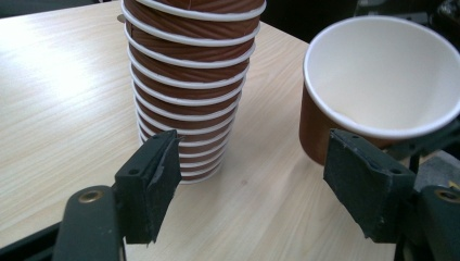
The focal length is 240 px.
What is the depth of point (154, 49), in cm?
13.2
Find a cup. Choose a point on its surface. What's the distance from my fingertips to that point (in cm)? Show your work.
Where the fingertips would meet: at (250, 146), depth ≈ 11.4 cm
Cup: at (382, 64), depth ≈ 17.2 cm
Ahead = object depth − fingertip depth = 17.2 − 11.4 = 5.8 cm
Right of the fingertips ≈ 10.3 cm
Down from the fingertips ≈ -5.6 cm
Distance = √(ahead² + right² + down²) = √(5.8² + 10.3² + (-5.6)²) = 13.1 cm
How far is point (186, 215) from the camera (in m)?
0.207
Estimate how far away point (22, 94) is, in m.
0.265
